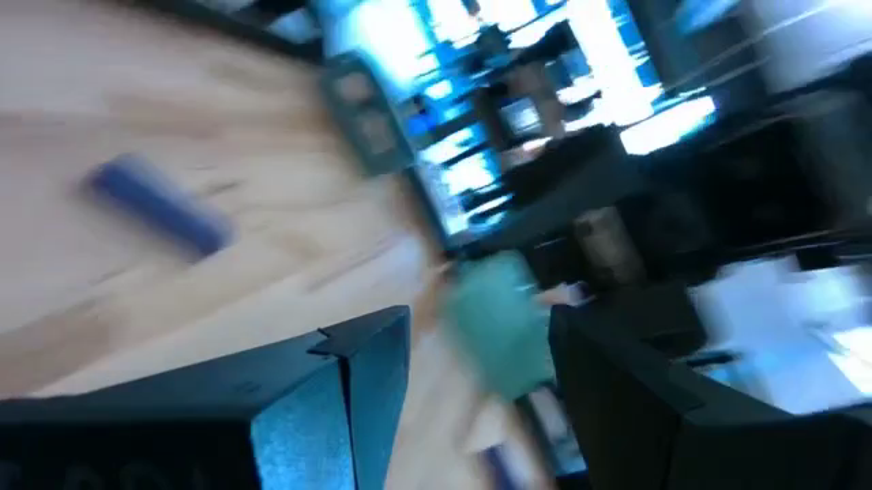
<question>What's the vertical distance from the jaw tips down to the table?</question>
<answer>20 cm.</answer>
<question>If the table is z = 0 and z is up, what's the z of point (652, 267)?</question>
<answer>24 cm.</answer>
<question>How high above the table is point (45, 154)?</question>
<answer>0 cm.</answer>
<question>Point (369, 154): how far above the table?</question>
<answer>2 cm.</answer>
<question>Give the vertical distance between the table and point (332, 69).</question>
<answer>3 cm.</answer>
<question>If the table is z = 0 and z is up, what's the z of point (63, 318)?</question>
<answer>0 cm.</answer>
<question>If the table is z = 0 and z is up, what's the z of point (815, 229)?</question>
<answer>30 cm.</answer>
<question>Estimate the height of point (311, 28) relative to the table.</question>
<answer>2 cm.</answer>
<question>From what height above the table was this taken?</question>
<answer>23 cm.</answer>
